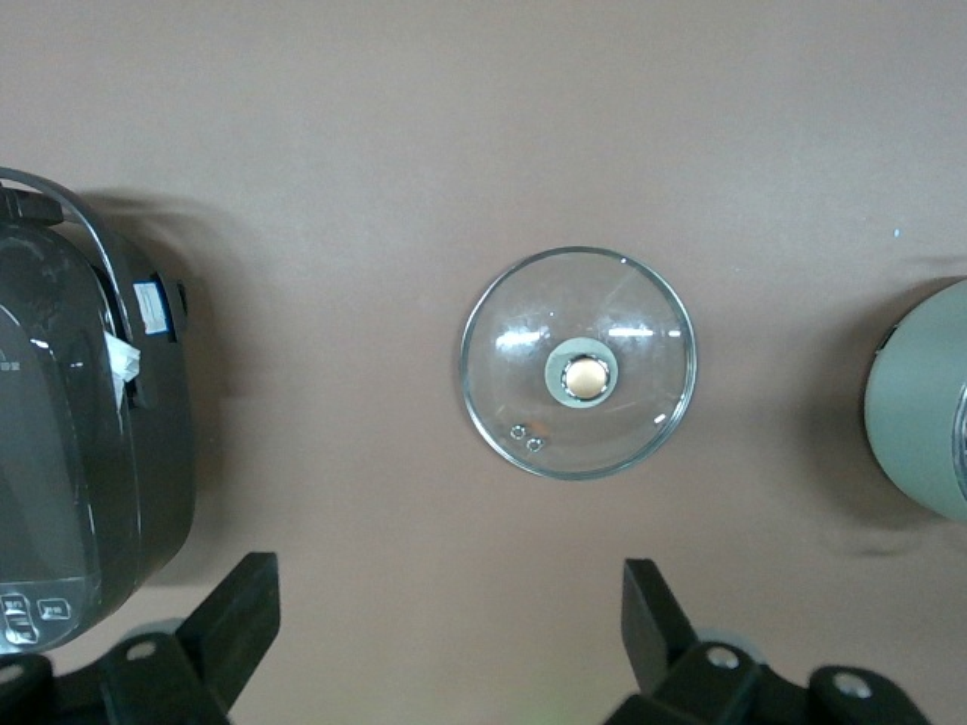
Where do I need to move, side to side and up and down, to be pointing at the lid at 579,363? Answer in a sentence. The move is 9.4 cm right and 3.4 cm up.
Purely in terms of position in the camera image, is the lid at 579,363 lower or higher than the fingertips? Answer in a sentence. The lid at 579,363 is higher in the camera image.
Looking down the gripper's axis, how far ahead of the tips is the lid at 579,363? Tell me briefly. About 38.1 cm.
